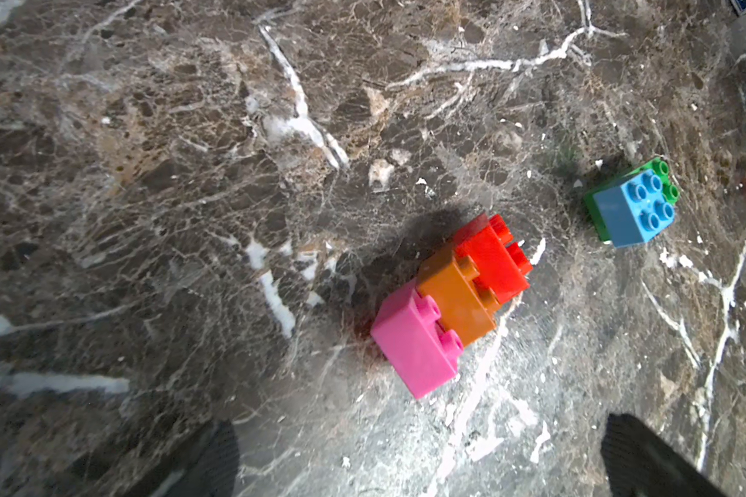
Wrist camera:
**Question:** Tool tip moves 0.29 m along its heading. Still short of the blue brick at (633,208) afterwards? Reply YES or NO.
**Answer:** NO.

**Question:** Left or right: which way must the jaws travel to line up with the blue brick at (633,208)?
**Answer:** Right.

**Question:** how far is the pink brick at (422,350) off the gripper centerline, left or right?
**Answer:** 0.003 m to the right.

